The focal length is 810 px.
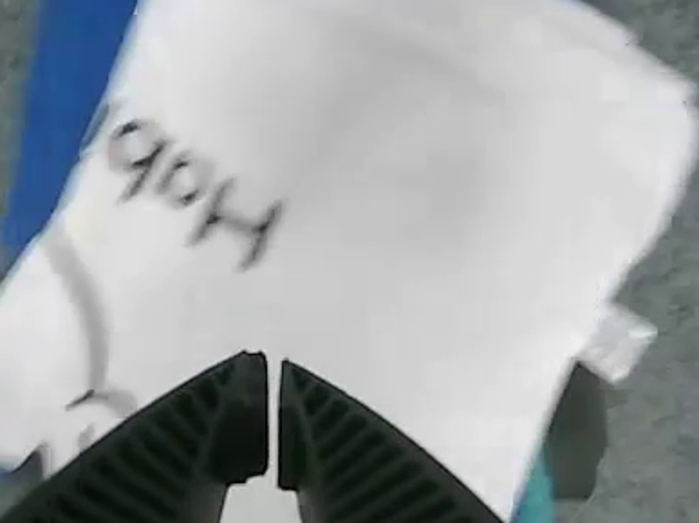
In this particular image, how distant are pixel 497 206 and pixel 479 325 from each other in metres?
0.030

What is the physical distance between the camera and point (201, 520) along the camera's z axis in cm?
10.2

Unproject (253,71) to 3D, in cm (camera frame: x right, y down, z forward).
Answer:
(-2.4, -4.8, 20.5)

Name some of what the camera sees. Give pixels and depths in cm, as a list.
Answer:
- white shirt (365, 174): 20.5 cm
- blue shirt (85, 49): 21.9 cm

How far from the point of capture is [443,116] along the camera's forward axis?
0.206 metres

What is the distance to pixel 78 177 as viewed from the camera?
0.207 metres

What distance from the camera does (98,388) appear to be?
202 mm

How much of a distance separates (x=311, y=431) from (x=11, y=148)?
179 mm

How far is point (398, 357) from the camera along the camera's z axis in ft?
0.668

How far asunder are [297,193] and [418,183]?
31mm

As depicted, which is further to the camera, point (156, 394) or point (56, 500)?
point (156, 394)

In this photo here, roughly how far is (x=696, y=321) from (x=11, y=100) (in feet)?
0.807

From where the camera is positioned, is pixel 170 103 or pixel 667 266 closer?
pixel 170 103

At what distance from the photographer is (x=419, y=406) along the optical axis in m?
0.203

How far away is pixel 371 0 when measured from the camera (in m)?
0.205

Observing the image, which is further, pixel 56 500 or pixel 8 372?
pixel 8 372

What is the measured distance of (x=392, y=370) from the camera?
0.668ft

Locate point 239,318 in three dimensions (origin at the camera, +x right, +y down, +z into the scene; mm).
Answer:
(-27, 14, 202)
